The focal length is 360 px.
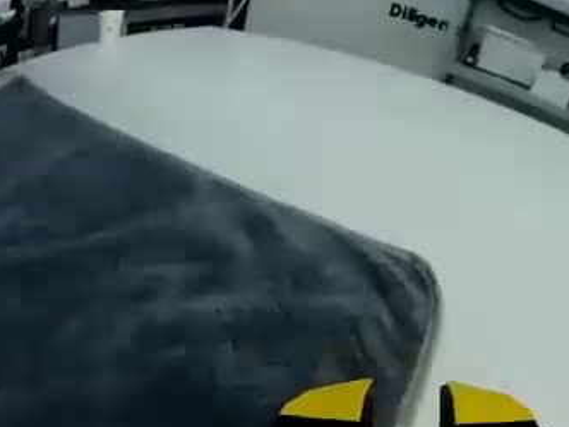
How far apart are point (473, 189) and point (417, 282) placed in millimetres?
184

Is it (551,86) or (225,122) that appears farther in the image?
(551,86)

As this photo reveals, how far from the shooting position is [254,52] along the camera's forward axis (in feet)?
2.570

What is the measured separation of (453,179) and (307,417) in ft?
1.073

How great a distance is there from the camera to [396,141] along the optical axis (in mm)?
414

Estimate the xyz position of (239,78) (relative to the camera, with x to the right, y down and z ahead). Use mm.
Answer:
(-85, -218, 568)

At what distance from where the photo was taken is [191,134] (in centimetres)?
35.9

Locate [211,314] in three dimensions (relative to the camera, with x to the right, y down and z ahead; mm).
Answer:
(-39, 50, 177)

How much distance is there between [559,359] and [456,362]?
73 mm

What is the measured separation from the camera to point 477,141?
47.4 centimetres

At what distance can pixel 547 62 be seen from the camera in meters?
1.819

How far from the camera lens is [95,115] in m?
0.384

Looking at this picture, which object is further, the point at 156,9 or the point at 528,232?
the point at 156,9

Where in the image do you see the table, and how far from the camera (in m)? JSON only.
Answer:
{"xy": [566, 254], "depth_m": 0.250}

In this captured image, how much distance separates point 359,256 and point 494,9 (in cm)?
253.8

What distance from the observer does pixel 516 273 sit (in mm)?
225

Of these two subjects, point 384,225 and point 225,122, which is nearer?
point 384,225

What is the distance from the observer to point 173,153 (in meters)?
0.322
